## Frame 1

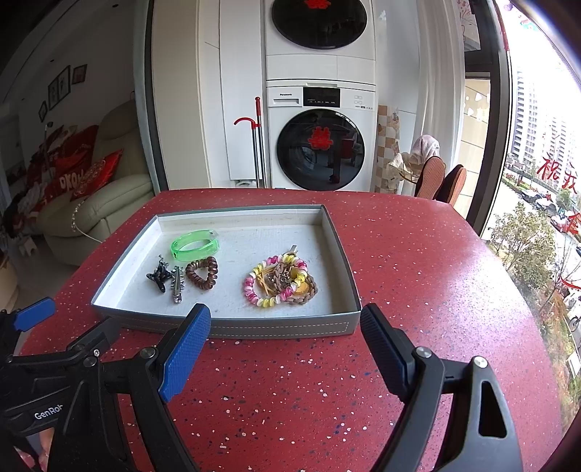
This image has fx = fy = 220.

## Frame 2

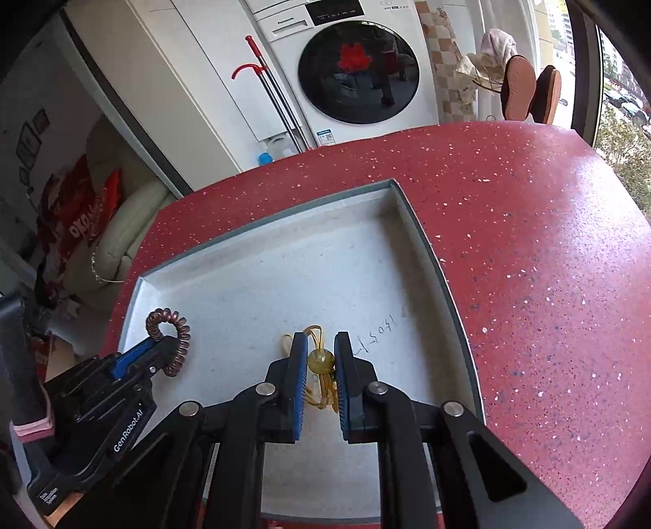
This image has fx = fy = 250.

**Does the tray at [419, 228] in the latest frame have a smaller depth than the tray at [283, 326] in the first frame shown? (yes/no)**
Yes.

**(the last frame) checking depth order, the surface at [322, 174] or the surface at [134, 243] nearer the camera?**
The surface at [322, 174].

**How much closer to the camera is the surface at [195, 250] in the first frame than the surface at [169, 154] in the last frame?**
524 mm.

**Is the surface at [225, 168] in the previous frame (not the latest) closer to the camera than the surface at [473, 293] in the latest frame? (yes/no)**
No.

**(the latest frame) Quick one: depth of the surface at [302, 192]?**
Roughly 266 mm.

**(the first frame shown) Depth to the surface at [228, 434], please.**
Roughly 124 mm.

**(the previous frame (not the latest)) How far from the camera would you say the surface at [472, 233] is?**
Roughly 338 mm.

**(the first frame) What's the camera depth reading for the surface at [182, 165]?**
Roughly 997 mm.

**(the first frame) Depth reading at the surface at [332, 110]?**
Roughly 1010 mm.

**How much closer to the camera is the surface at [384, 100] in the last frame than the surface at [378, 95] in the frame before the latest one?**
167 mm.

